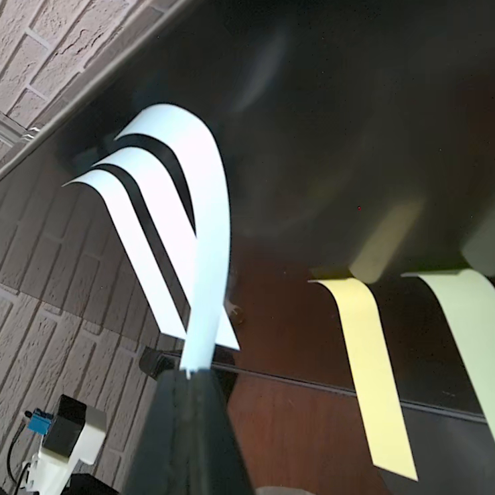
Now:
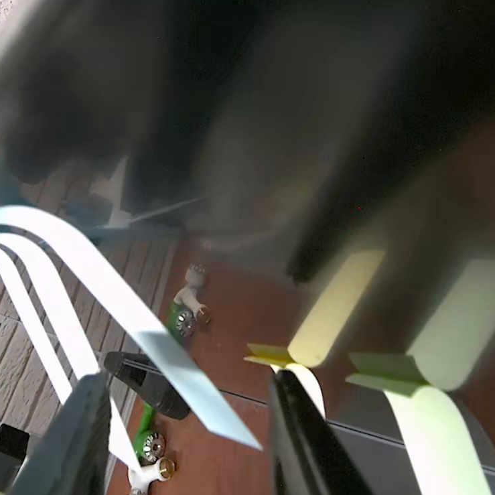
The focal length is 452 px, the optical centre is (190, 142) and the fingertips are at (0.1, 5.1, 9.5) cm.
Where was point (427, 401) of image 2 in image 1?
[469, 281]
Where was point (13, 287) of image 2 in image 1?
[118, 213]
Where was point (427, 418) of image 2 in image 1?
[461, 295]
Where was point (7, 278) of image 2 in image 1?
[113, 205]
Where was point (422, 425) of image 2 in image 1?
[458, 301]
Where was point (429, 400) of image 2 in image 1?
[470, 280]
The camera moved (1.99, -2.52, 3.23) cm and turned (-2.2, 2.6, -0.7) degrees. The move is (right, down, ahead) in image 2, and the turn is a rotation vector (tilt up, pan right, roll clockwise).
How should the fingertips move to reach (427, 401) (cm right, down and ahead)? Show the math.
Match in image 1: (469, 281)
Lens distortion: small
Without the rotation = (469, 281) rotated by (2.2, -2.6, 0.7) degrees = (437, 262)
Parallax in y = 262 - 401 = -139 px
Pixels from centre = 262 - 142 = 120 px
Depth = (focal length · move down - pixels from centre · move ahead) / parallax = (452 · (-2.52) - 120 · 3.23) / (-139) = (-1139.04 - 387.6) / (-139) = -1526.64 / (-139) = 11.0 cm
Right of the camera ≈ 5.8 cm
Down from the camera ≈ 5.9 cm
Offset = (right, down, depth) - fingertips = (5.8, 5.9, 11.0) - (0.1, 5.1, 9.5) = (5.7, 0.8, 1.5) cm
Would closing now pinch that exact spot? no
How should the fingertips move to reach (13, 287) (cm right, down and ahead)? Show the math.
Match in image 1: (118, 213)
Lens distortion: small
Without the rotation = (118, 213) rotated by (2.2, -2.6, 0.7) degrees = (96, 195)
Parallax in y = 195 - 287 = -92 px
Pixels from centre = 195 - 142 = 53 px
Depth = (focal length · move down - pixels from centre · move ahead) / parallax = (452 · (-2.52) - 53 · 3.23) / (-92) = (-1139.04 - 171.19) / (-92) = -1310.23 / (-92) = 14.2 cm
Right of the camera ≈ -5.6 cm
Down from the camera ≈ 4.3 cm
Offset = (right, down, depth) - fingertips = (-5.6, 4.3, 14.2) - (0.1, 5.1, 9.5) = (-5.7, -0.8, 4.7) cm
Would closing now pinch that exact spot? no
